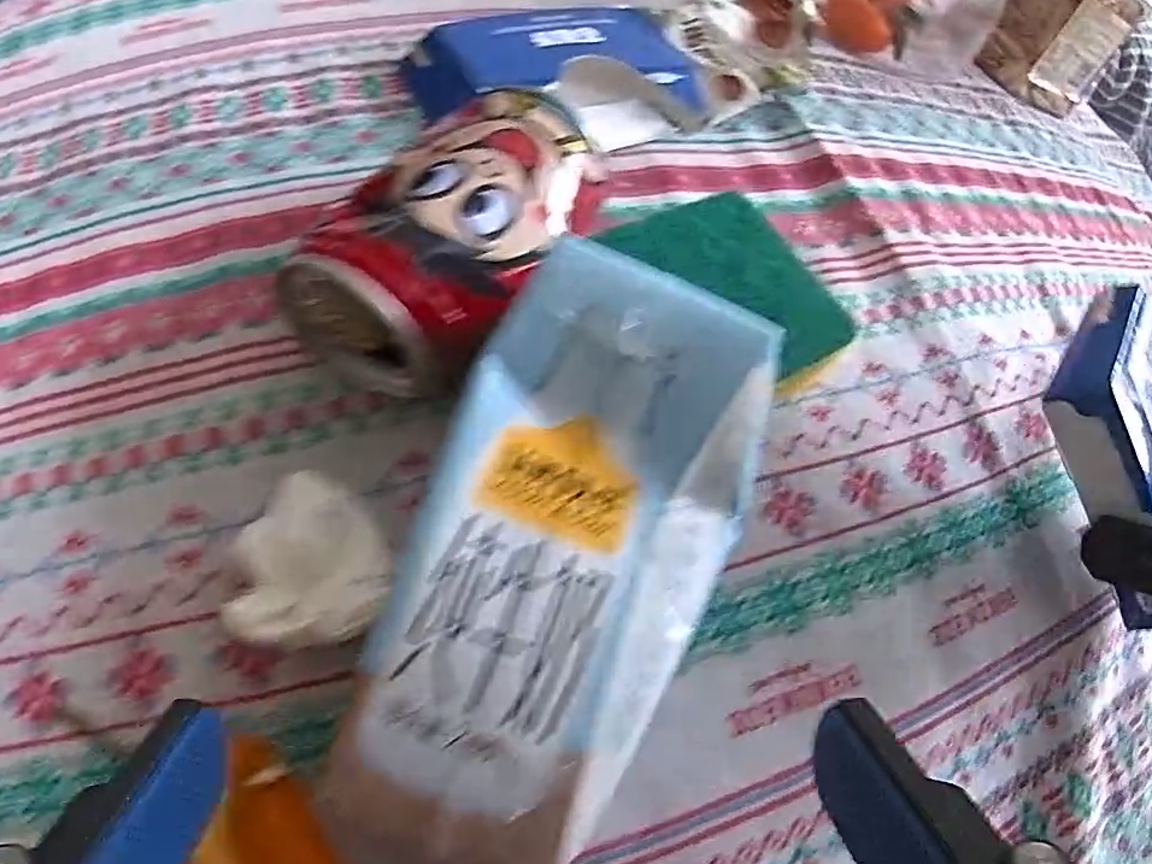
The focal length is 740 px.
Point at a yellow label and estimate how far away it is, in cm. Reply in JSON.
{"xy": [557, 486], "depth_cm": 13.0}
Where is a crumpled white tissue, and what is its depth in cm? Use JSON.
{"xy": [309, 566], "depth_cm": 14.9}
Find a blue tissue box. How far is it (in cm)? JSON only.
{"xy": [550, 60], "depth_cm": 23.0}
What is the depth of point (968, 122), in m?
0.306
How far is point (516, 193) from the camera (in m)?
0.162
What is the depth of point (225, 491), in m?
0.170
